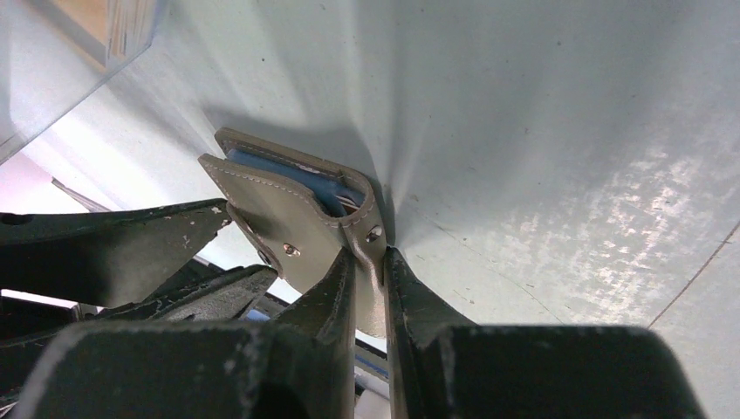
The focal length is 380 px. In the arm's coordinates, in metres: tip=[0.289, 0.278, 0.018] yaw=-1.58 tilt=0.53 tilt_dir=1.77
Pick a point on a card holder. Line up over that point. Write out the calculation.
Card holder: pixel (286, 222)
Going straight down, the gripper lands at: (378, 243)
Gap right in the image ≈ -0.032 m
Gap up in the image ≈ 0.011 m
Image right, in the arm's axes = (cos(yaw), sin(yaw)) = (cos(-1.58), sin(-1.58)) = (-0.009, -1.000)
Image up, in the arm's axes = (-sin(yaw), cos(yaw)) = (1.000, -0.009)
Move = gap right · image right + gap up · image up = -0.032 · (-0.009, -1.000) + 0.011 · (1.000, -0.009) = (0.011, 0.032) m
Goal = tip + move = (0.289, 0.278) + (0.011, 0.032) = (0.300, 0.310) m
Length of the move = √(0.011² + 0.032²) = 0.034 m
Lined up before moving (within 0.02 m)? 0.034 ≥ 0.02, so no
